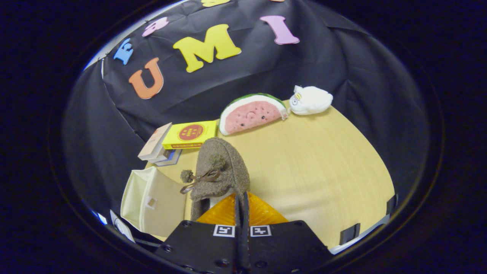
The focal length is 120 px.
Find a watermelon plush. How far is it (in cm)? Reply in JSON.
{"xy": [253, 113], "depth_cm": 50.0}
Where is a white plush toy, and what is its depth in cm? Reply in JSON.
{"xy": [310, 99], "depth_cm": 45.2}
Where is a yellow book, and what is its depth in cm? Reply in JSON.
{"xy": [190, 134], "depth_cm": 54.9}
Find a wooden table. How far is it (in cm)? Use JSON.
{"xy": [312, 171], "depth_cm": 31.9}
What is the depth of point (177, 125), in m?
0.604
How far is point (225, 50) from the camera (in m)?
0.523
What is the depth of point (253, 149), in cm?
46.2
